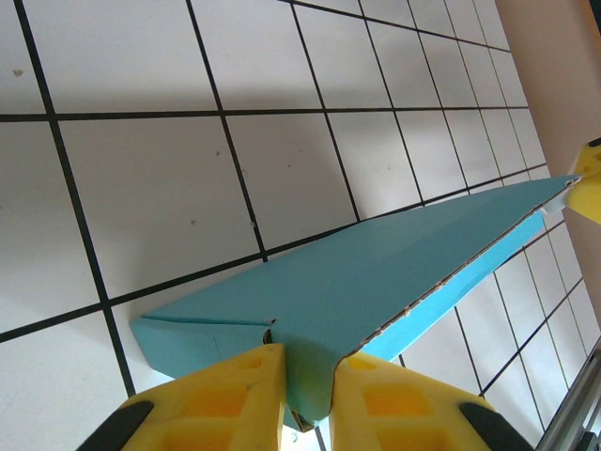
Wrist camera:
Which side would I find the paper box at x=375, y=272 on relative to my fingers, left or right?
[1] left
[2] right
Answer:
2
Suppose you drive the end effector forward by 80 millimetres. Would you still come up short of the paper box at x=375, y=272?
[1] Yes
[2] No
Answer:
2
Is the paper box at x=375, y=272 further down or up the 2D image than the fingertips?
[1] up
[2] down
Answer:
1
